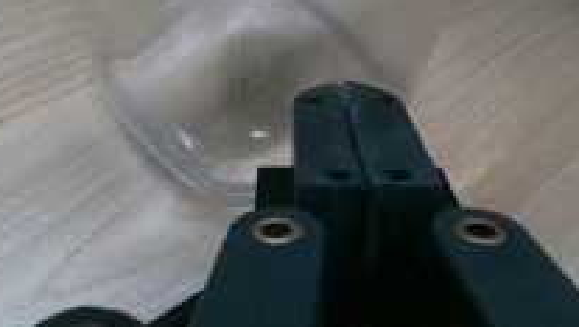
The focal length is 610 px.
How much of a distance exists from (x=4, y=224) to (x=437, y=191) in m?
0.10

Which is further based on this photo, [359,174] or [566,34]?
[566,34]

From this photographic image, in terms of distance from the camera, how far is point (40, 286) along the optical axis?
0.12 m

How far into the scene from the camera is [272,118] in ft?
0.51

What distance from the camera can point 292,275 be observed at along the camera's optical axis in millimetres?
65

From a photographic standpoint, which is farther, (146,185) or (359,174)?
(146,185)

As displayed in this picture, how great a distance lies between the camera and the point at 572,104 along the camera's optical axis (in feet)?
0.55

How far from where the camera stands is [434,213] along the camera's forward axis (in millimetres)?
78

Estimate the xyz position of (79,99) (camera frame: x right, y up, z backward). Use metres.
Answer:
(-0.053, 0.017, -0.152)

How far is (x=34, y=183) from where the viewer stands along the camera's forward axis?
0.452 feet

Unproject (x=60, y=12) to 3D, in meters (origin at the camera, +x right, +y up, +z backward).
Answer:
(-0.066, 0.043, -0.169)

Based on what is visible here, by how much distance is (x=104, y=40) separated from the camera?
0.16 metres

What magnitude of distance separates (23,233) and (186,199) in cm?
3.5

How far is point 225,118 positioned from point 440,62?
0.211ft

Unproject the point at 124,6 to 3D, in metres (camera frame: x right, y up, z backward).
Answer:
(-0.048, 0.045, -0.171)

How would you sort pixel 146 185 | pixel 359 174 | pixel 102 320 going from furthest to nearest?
pixel 146 185 → pixel 359 174 → pixel 102 320

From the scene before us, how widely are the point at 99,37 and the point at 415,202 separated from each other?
0.12m

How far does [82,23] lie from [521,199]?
12.6cm

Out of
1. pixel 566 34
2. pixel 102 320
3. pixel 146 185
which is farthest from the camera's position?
pixel 566 34

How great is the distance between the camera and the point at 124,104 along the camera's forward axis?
0.15 meters

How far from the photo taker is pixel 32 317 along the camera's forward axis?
122 millimetres

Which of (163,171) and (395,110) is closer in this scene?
(395,110)
